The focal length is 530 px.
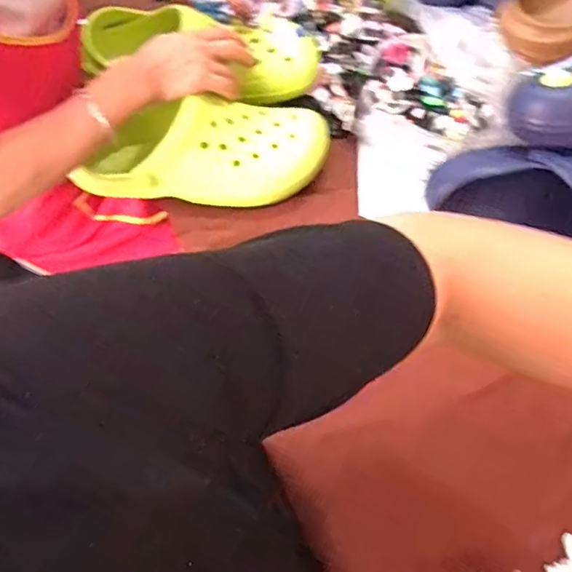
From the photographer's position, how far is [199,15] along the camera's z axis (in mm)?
589

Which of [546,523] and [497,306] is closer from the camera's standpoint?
[497,306]

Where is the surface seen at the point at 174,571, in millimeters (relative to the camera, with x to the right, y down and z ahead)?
(-49, 125, 231)

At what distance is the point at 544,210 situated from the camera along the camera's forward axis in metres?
0.605

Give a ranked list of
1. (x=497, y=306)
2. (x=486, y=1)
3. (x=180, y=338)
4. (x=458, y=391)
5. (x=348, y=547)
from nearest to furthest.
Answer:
1. (x=180, y=338)
2. (x=497, y=306)
3. (x=348, y=547)
4. (x=458, y=391)
5. (x=486, y=1)

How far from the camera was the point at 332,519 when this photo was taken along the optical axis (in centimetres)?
47.7

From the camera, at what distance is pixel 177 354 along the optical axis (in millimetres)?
225

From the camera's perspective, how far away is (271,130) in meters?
0.590

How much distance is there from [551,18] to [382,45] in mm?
198

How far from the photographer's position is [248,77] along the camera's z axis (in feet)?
2.039

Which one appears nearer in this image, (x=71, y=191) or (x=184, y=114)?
(x=184, y=114)

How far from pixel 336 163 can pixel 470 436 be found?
0.343m

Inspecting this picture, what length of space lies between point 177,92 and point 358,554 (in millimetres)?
482

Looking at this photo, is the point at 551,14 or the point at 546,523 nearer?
the point at 546,523

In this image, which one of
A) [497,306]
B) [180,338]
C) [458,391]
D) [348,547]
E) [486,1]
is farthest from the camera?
[486,1]

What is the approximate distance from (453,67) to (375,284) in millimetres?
435

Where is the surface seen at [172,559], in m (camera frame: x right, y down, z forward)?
(-0.050, 0.120, 0.231)

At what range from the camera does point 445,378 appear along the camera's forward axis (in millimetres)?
531

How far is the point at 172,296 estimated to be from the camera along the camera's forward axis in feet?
0.708

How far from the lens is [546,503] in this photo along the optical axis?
1.563 feet

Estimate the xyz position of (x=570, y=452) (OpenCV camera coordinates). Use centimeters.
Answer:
(26.5, 15.4, 48.9)

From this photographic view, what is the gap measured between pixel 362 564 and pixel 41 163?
1.528ft

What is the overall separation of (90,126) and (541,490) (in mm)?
540
